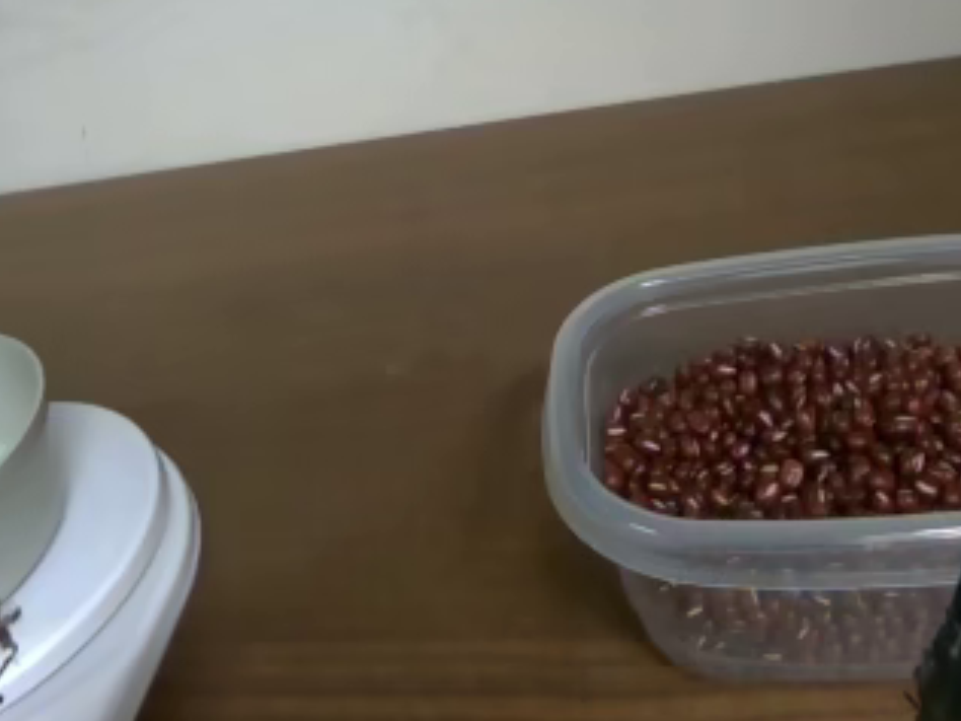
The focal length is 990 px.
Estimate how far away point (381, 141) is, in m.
0.634
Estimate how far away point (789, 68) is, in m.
0.597
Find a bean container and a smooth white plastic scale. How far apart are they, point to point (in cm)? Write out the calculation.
Bean container: pixel (770, 600), depth ≈ 23.7 cm
Smooth white plastic scale: pixel (101, 594), depth ≈ 28.7 cm
Offset in the image plane ≈ 18.1 cm
Depth offset = 28.7 − 23.7 = 5.0 cm
Total distance = √(offset in the image plane² + depth offset²) = √(18.1² + 5.0²) = 18.8 cm
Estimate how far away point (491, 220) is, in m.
0.517
